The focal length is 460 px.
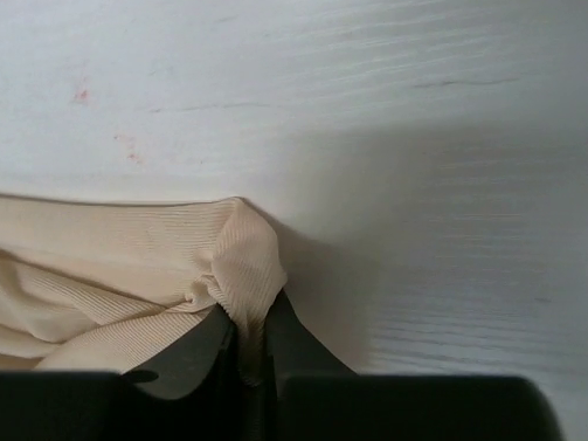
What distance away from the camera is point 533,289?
0.361 ft

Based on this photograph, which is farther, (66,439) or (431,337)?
(431,337)

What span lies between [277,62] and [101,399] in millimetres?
80

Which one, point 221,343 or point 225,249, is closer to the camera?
point 221,343

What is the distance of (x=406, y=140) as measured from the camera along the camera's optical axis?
9.9 centimetres

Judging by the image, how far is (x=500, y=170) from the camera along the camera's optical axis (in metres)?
0.10

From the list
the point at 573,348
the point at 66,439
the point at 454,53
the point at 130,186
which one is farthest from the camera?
the point at 130,186

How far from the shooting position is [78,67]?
0.12 meters

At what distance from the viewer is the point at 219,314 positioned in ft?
0.36

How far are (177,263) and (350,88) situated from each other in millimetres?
79

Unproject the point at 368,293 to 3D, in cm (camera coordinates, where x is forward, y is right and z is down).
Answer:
(13.1, 2.1, 2.1)

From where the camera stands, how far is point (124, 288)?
0.526 ft

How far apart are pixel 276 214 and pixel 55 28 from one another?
0.07m

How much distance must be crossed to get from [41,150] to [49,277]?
0.172 ft

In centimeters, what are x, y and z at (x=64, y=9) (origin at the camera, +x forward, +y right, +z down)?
(11.0, -5.5, -5.1)

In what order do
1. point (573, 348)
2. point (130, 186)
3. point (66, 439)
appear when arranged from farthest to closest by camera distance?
point (130, 186), point (573, 348), point (66, 439)

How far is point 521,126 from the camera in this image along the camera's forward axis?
8.9cm

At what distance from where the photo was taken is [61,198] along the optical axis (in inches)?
6.25

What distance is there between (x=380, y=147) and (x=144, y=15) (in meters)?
0.06

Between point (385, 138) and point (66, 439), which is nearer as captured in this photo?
point (66, 439)

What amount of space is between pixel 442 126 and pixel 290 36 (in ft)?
0.12

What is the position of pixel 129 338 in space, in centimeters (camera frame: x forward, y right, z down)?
(15.6, -5.7, 4.1)

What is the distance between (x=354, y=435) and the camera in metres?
0.03
